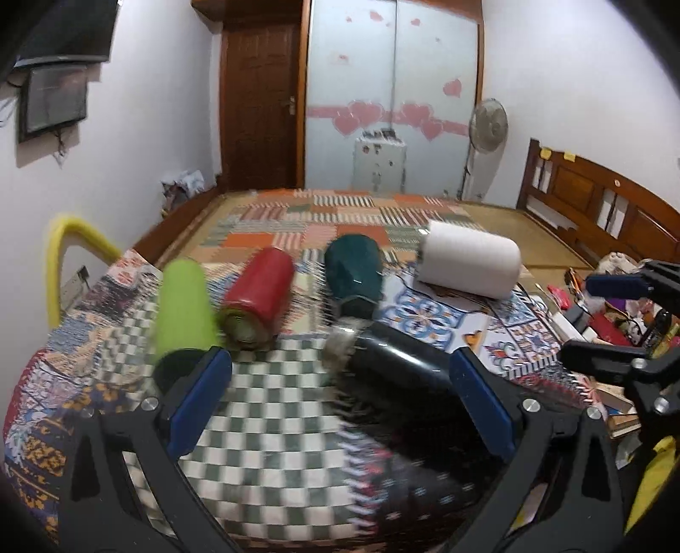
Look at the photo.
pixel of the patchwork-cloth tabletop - (x=272, y=409)
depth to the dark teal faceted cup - 258 mm
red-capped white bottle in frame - 0
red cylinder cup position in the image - (x=259, y=294)
